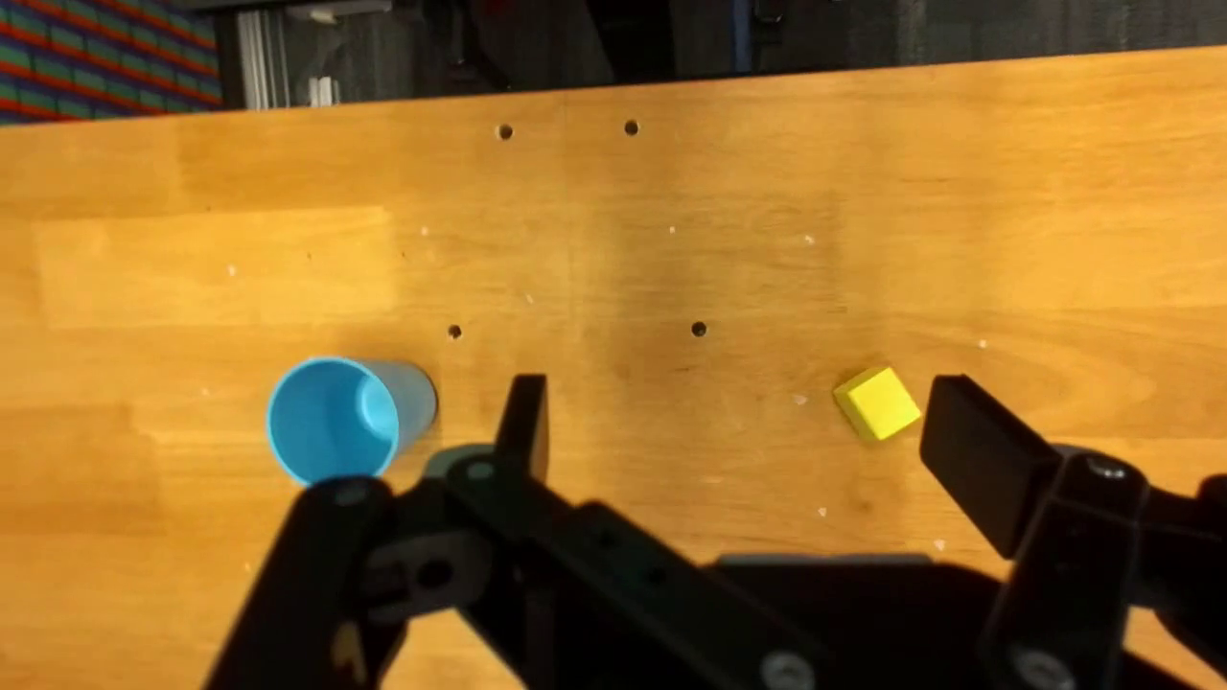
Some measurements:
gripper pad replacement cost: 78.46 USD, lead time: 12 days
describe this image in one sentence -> A black gripper is open over a wooden tabletop with a blue cup lying on its side at left and a small yellow block at right.
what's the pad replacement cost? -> 78.46 USD
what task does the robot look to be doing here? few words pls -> Probably picking up the yellow block
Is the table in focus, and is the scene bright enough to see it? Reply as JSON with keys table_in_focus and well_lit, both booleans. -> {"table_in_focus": true, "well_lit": true}
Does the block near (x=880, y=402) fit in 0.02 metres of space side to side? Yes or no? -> no
